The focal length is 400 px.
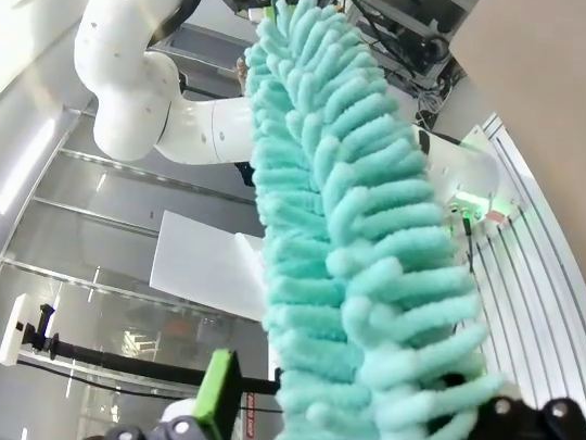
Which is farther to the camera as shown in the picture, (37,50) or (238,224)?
(238,224)

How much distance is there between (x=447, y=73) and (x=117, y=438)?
7.016ft

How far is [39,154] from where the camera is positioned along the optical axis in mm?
2773

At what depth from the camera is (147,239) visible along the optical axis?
2.962 metres

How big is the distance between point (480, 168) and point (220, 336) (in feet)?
8.078

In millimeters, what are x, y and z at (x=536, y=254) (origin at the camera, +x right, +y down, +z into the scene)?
(353, 46, 498)

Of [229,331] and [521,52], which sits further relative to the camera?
[229,331]

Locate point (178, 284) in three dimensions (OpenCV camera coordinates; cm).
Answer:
(-20.0, 11.0, 66.5)

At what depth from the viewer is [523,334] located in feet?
1.544

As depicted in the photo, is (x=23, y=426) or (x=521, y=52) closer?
(x=521, y=52)

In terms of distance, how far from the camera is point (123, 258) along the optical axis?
108.96 inches

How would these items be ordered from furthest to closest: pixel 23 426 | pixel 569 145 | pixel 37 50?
pixel 37 50 → pixel 23 426 → pixel 569 145

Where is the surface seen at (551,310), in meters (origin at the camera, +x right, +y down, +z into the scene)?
(0.343, 0.114, 0.436)

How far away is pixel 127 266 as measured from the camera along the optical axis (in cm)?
275.1

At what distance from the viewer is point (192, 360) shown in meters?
2.546

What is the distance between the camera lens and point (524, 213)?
1.803ft

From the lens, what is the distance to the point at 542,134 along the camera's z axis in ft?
1.429

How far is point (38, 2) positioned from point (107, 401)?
252.4 cm

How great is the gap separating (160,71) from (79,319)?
90.75 inches

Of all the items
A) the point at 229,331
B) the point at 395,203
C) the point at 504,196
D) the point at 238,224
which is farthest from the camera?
the point at 238,224

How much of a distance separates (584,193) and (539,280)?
0.163 metres

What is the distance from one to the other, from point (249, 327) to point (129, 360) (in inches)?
101.75

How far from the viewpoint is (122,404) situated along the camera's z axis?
2.127 meters
